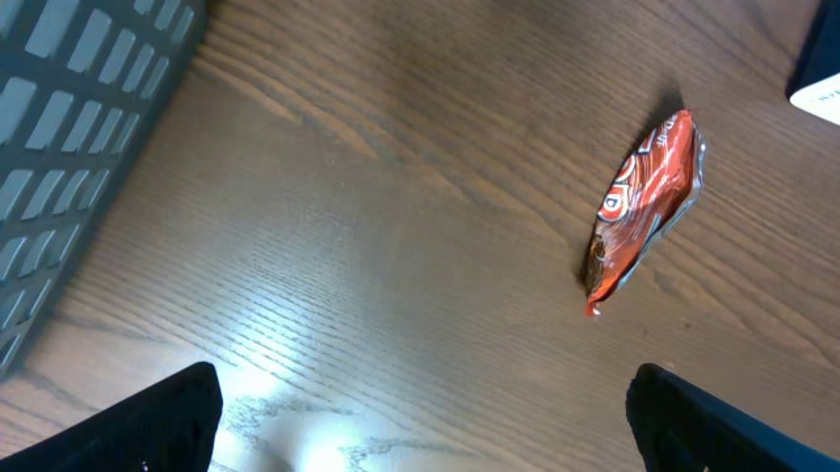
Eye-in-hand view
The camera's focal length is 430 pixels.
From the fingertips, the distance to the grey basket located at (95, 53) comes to 19.9 cm.
